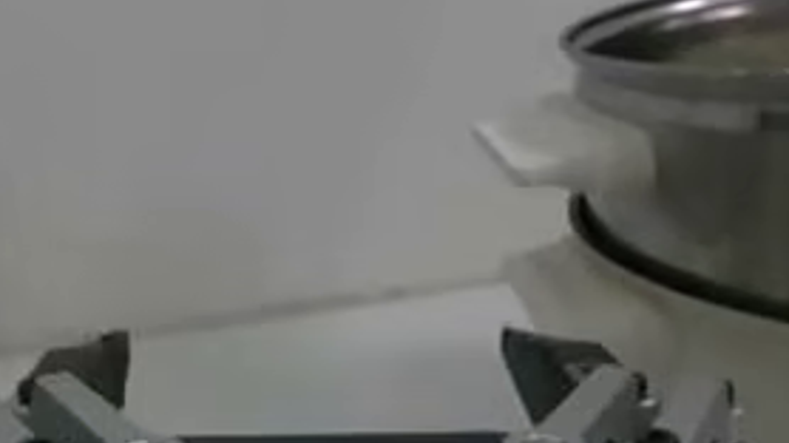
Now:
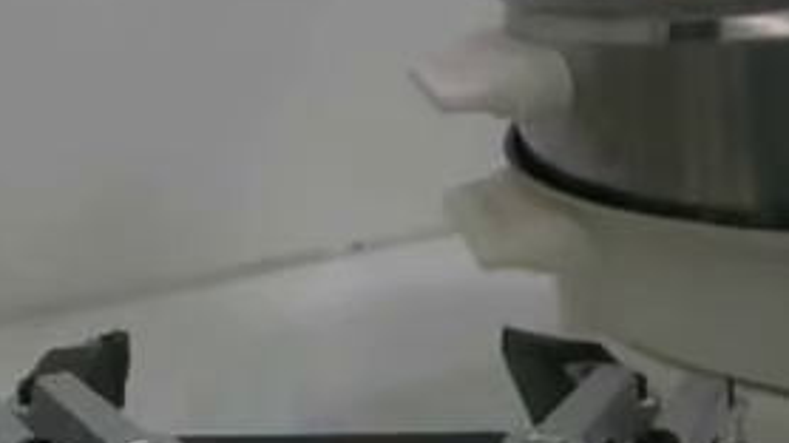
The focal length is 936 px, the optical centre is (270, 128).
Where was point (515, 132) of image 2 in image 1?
[581, 201]
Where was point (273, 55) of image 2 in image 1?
[317, 92]
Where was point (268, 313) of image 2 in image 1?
[301, 356]
